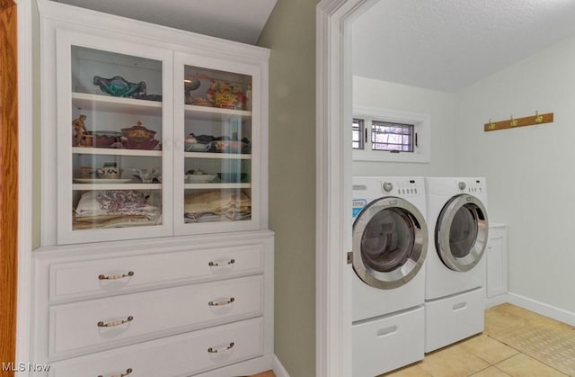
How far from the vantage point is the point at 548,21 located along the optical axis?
2.09m

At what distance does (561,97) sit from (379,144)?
1492 mm

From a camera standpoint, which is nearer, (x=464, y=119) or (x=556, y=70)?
(x=556, y=70)

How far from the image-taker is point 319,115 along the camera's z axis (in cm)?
118

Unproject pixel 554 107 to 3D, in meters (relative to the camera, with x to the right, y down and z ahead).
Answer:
(2.30, -0.70, 2.36)

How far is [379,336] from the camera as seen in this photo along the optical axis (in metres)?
1.62

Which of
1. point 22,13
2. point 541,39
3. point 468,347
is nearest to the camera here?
point 22,13

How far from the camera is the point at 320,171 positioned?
1.18 meters

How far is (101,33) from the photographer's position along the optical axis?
1.38 m

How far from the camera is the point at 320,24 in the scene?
117 centimetres

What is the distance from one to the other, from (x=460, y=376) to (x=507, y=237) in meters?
1.64

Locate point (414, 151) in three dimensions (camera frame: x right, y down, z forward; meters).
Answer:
(1.39, -0.40, 2.99)

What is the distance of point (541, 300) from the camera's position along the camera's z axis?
8.07 ft

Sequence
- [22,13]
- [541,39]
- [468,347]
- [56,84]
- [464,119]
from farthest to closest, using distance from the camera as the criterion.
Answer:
[464,119]
[541,39]
[468,347]
[56,84]
[22,13]

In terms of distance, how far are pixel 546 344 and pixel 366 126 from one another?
2.19m

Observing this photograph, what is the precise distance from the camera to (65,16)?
1.30 metres

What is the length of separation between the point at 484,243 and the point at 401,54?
1631mm

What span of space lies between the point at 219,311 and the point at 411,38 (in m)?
2.32

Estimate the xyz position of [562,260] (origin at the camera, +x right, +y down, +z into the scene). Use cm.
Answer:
(235, 61, 234)

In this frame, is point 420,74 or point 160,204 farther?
point 420,74

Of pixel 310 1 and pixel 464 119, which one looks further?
pixel 464 119

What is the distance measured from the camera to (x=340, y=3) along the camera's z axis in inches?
41.4

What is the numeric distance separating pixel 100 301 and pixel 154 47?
1.33m
